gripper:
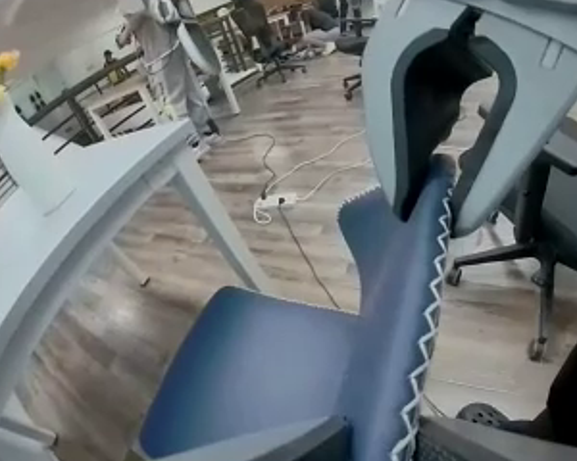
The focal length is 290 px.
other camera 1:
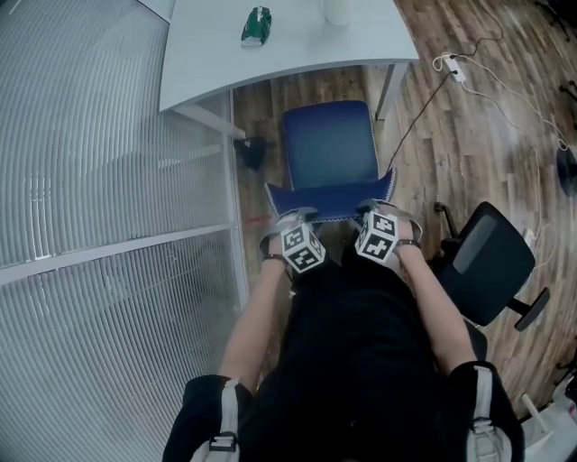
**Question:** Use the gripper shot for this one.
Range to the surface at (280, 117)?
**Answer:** Approximately 268.0cm

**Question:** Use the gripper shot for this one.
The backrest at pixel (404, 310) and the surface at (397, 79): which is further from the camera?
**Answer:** The surface at (397, 79)

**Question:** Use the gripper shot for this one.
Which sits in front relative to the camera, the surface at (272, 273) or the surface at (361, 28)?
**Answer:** The surface at (272, 273)

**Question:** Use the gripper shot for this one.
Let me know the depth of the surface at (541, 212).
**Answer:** Approximately 49.2cm

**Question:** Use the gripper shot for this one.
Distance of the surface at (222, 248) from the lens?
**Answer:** Approximately 79.8cm

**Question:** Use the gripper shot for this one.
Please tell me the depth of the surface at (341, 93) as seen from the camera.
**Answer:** Approximately 272.3cm

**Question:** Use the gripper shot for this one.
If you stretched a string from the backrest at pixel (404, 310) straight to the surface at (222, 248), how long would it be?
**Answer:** Approximately 73.3cm

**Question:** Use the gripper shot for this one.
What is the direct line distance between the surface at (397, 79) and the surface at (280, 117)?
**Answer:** Approximately 273.0cm

